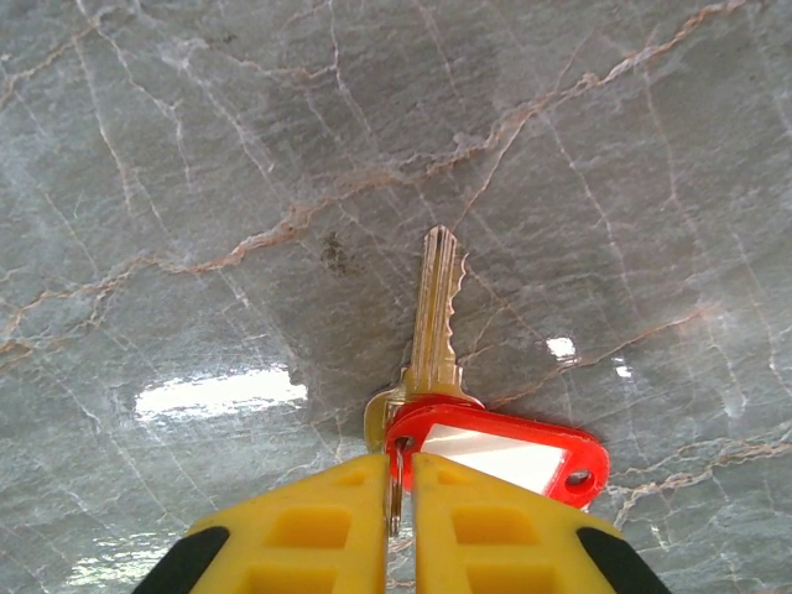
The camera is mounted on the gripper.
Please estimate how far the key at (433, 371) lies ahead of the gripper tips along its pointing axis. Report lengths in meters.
Approximately 0.011 meters
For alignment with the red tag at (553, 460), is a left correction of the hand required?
No
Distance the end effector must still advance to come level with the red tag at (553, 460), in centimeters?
Approximately 0.8 centimeters
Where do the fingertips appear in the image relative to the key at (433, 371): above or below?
Below
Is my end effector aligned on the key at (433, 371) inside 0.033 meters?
Yes
